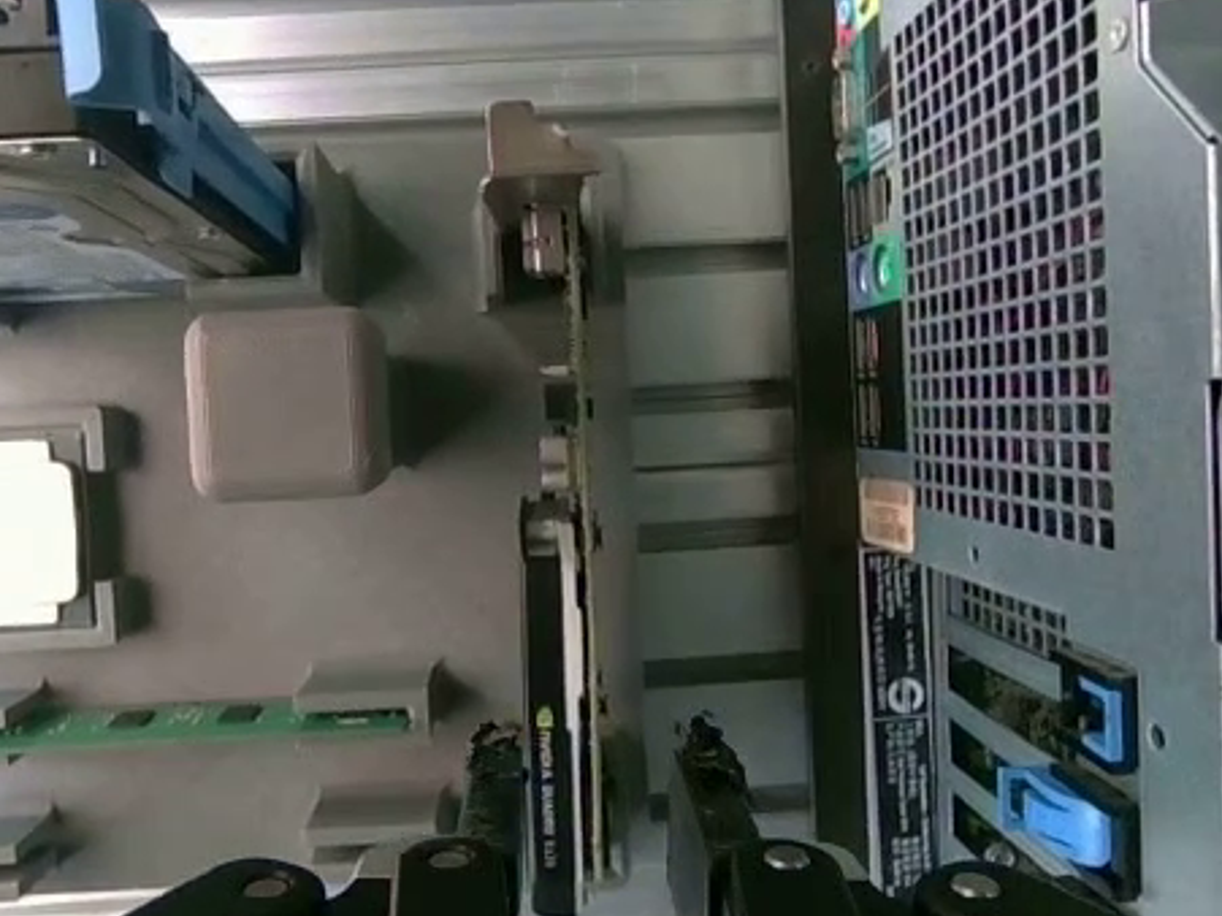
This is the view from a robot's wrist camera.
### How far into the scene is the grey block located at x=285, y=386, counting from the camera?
0.161 metres

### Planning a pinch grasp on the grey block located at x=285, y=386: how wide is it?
0.030 metres

